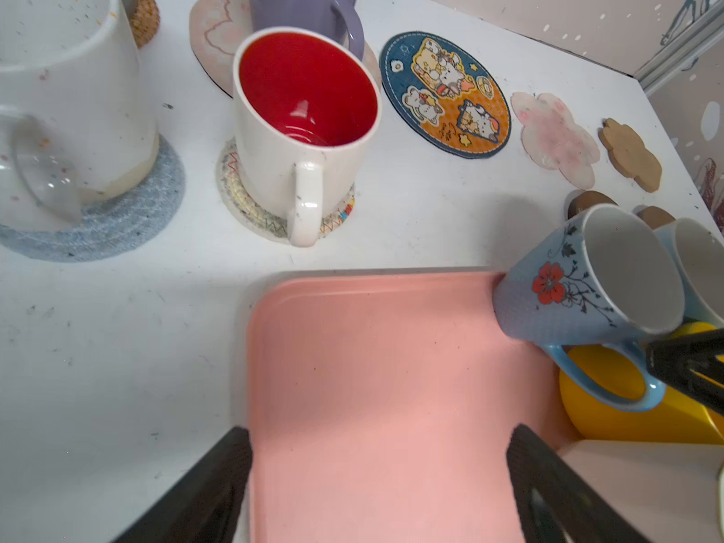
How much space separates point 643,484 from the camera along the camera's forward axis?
160 mm

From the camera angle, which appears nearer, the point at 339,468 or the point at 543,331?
the point at 339,468

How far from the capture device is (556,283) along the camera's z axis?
19.3cm

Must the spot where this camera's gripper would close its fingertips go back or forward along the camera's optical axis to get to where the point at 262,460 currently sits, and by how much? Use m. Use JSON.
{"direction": "forward", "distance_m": 0.081}

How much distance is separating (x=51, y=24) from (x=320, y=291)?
0.199m

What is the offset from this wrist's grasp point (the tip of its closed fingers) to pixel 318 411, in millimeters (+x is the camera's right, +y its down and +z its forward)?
(-32, 34, 99)

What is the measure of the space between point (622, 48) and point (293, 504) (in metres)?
0.859

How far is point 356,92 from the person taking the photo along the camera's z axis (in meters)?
0.201

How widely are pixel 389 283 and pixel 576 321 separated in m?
0.126

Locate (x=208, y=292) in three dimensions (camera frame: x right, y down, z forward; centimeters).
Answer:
(-9.8, 1.2, 20.2)

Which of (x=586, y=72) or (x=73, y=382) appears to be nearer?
(x=73, y=382)

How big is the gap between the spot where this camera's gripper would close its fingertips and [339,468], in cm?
11.4

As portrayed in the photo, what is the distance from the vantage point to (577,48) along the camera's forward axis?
554 mm

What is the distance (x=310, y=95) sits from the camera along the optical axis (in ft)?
0.721

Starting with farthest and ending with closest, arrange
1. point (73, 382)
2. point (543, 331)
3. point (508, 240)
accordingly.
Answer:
point (508, 240)
point (543, 331)
point (73, 382)

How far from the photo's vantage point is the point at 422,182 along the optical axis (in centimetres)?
29.7

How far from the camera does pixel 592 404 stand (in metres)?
0.230

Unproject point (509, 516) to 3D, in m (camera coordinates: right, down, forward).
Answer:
(0.104, 0.160, 0.211)

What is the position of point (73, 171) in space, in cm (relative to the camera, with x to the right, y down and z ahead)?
(-13.8, -4.5, 15.3)

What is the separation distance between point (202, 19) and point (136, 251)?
0.213 m

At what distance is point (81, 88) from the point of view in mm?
130

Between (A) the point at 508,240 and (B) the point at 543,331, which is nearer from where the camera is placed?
(B) the point at 543,331

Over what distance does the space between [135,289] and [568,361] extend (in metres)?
0.298

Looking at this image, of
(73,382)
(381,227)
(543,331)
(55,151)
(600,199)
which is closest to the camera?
(55,151)

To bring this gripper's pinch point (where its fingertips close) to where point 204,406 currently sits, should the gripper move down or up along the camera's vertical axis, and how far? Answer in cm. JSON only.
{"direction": "down", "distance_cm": 2.4}

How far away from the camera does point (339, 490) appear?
18.5 centimetres

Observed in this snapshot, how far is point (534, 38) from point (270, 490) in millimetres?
719
